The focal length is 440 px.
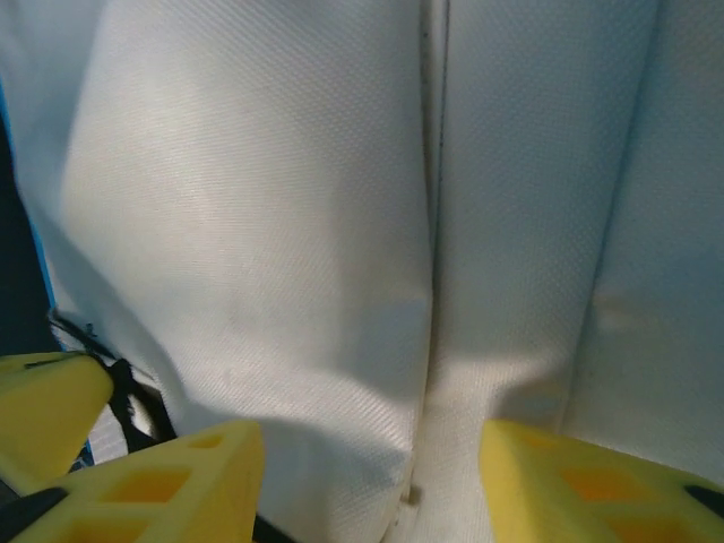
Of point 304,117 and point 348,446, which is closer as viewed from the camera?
point 304,117

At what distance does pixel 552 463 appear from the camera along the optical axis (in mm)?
71

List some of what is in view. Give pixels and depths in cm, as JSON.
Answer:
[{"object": "student bag", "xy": [250, 226], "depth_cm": 9.8}]

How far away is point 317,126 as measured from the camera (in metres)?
0.083

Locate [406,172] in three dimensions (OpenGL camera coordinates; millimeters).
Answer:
(8, 20, -84)

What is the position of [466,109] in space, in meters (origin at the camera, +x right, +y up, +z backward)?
(0.018, 0.029, -0.075)

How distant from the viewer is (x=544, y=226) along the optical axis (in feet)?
0.256

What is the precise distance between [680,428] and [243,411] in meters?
0.100

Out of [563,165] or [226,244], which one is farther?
[226,244]

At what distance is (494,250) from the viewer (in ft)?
0.272

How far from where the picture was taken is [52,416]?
0.125 metres

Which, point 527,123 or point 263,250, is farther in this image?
point 263,250

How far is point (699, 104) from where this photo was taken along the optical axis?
65 millimetres

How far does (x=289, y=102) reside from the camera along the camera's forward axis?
0.083m

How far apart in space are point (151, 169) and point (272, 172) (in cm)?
3.8

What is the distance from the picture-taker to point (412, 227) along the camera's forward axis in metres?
0.088

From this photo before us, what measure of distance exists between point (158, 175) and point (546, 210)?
88mm
